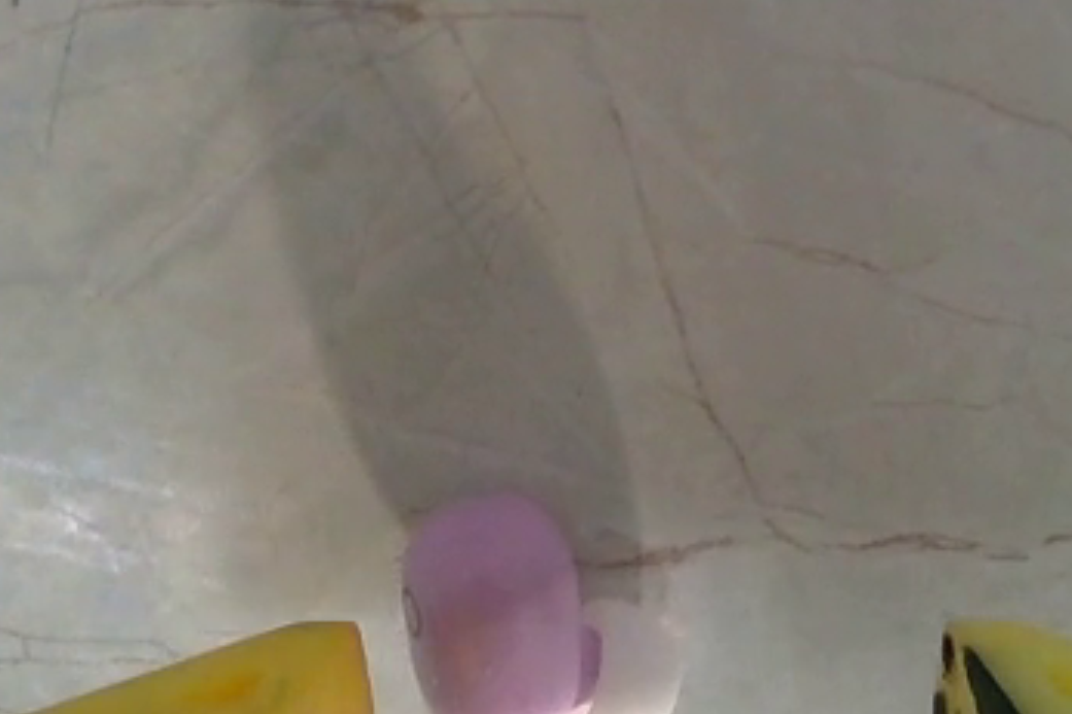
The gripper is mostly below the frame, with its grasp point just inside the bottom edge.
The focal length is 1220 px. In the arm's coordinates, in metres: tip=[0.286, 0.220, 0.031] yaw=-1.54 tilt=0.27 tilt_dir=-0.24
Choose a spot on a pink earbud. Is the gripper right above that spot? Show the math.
Pink earbud: at (492, 619)
Going straight down, the gripper lands at: (639, 609)
Offset right in the image ~ -0.012 m
Offset up in the image ~ 0.003 m
Image right, in the arm's axes = (cos(yaw), sin(yaw)) = (cos(-1.54), sin(-1.54)) = (0.031, -1.000)
Image up, in the arm's axes = (-sin(yaw), cos(yaw)) = (1.000, 0.031)
Move = offset right * image right + offset up * image up = -0.012 * (0.031, -1.000) + 0.003 * (1.000, 0.031) = (0.003, 0.012) m
Target = tip + move = (0.286, 0.220) + (0.003, 0.012) = (0.289, 0.232) m
Distance to move = sqrt(0.003**2 + 0.012**2) = 0.012 m
Lined up (within 0.02 m)? 0.012 < 0.02, so yes
